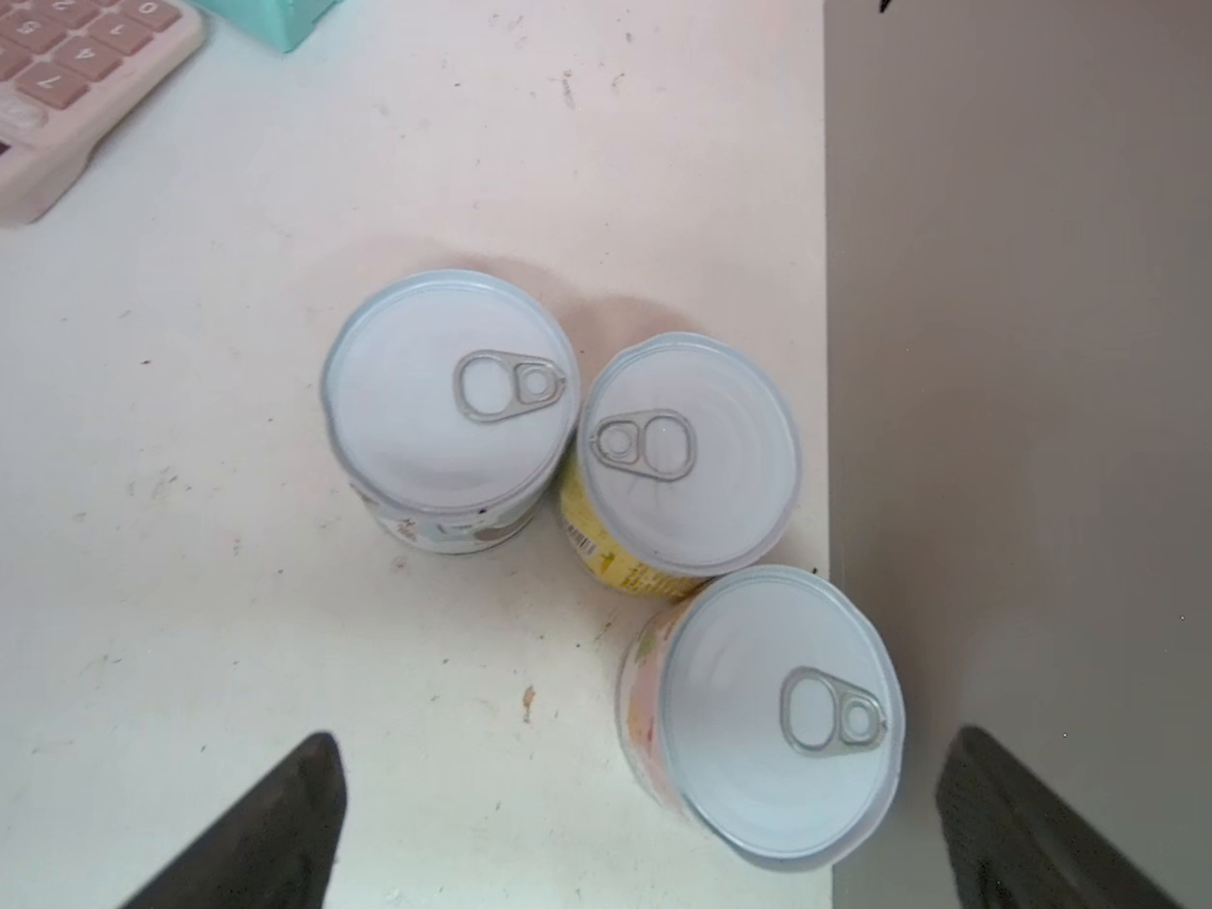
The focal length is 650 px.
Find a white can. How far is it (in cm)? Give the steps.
Position in the image: (451, 399)
Edges: (331, 349), (557, 463)
Apparent size = √((557 - 331)² + (463 - 349)²) = 253 px
Physical size ≈ 7.3 cm
Distance from the camera = focal length · physical size / apparent size = 650 · 7.3 / 253 = 18.8 cm
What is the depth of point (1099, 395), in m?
0.159
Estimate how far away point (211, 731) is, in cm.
20.2
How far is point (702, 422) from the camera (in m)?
0.212
